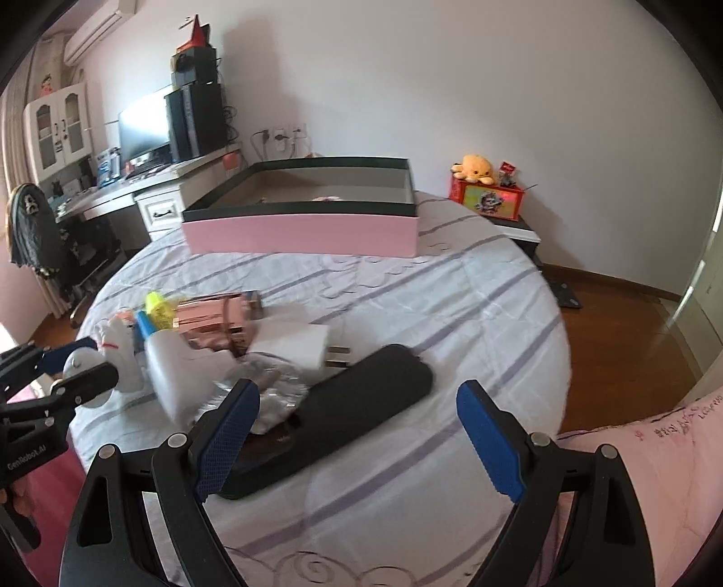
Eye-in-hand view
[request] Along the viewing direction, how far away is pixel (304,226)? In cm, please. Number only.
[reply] 27.2
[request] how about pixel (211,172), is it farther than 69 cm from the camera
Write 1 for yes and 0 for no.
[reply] 1
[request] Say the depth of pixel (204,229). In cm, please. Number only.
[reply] 28.5
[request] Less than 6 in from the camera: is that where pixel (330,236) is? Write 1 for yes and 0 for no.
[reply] 0
